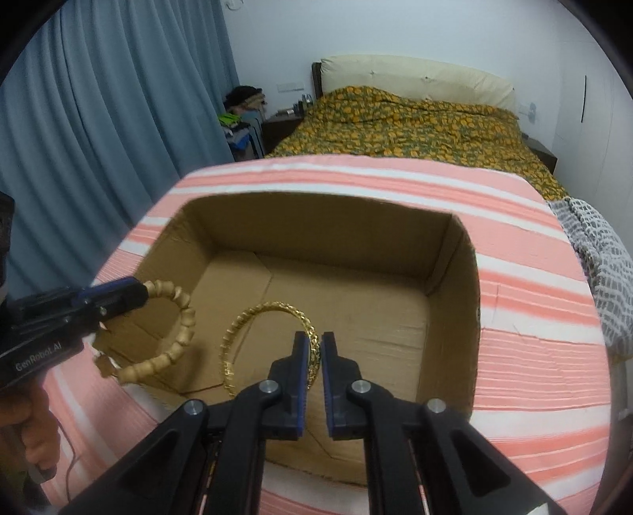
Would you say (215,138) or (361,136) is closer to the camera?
(361,136)

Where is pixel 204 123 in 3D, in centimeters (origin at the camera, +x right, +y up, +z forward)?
(-77.7, 109.5, 139.1)

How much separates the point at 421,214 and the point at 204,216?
0.236m

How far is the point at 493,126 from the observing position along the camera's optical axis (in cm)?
113.5

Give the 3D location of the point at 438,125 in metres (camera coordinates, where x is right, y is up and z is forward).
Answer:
(0.869, 1.011, 1.265)

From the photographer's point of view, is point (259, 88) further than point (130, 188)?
Yes

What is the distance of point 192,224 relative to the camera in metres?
0.269

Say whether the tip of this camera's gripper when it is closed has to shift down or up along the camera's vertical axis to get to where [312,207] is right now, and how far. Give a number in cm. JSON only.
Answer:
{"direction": "up", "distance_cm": 9.7}

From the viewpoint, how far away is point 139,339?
208mm

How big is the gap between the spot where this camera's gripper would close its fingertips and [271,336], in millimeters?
112

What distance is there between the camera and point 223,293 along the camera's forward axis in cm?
27.4

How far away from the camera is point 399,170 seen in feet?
1.318

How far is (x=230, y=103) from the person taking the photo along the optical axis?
5.818 ft

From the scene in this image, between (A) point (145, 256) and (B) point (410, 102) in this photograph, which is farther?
(B) point (410, 102)

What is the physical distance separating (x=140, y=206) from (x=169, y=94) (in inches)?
30.82

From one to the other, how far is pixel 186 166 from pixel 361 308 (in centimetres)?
169.8

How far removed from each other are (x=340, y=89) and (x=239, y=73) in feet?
3.778

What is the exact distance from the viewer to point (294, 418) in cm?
6.9

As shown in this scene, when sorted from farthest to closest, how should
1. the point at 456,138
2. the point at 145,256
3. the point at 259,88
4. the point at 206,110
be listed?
the point at 259,88
the point at 206,110
the point at 456,138
the point at 145,256

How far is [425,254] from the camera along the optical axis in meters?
0.214

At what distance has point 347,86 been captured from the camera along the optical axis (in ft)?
4.891

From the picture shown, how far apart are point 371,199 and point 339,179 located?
0.234 metres

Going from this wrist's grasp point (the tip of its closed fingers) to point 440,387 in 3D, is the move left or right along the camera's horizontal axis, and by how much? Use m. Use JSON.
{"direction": "right", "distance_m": 0.093}

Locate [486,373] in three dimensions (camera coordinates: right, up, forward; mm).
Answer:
(162, -92, 168)

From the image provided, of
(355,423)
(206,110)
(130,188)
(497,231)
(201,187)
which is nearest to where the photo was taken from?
(355,423)

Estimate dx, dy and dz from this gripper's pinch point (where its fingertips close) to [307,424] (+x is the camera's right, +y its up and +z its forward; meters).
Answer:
(-0.004, -0.086, 0.042)

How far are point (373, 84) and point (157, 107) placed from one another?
1565mm
